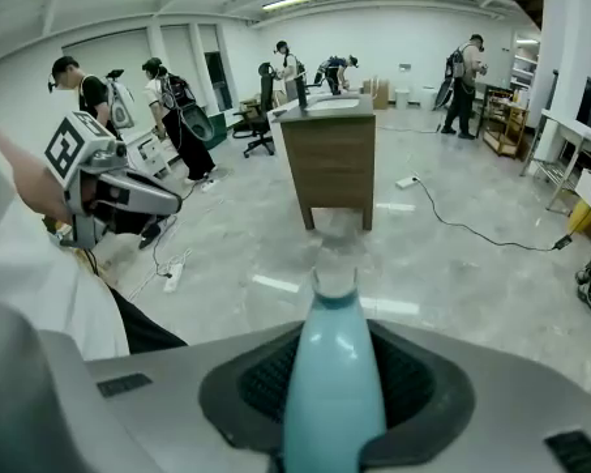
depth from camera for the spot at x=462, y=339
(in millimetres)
Approximately 648 mm
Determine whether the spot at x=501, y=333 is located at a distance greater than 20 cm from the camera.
Yes
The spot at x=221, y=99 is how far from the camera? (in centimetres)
Approximately 401 cm
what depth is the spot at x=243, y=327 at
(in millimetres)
Approximately 1009 mm
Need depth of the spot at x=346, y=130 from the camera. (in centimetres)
Approximately 81 cm
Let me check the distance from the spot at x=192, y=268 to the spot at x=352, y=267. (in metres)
Approximately 1.11 m
